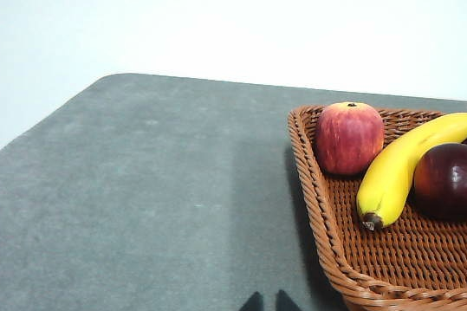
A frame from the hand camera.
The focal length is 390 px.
Q: Between the brown woven wicker basket located at x=437, y=295 and the dark maroon round fruit located at x=454, y=179, which is further from where the shot was taken?
A: The dark maroon round fruit
Q: Edge to edge, how wide is the red apple located at x=349, y=138?
A: ~6.7 centimetres
Q: How much distance lies between the dark maroon round fruit located at x=454, y=179 and the red apple located at x=349, y=138, point to point?
A: ~10.0 centimetres
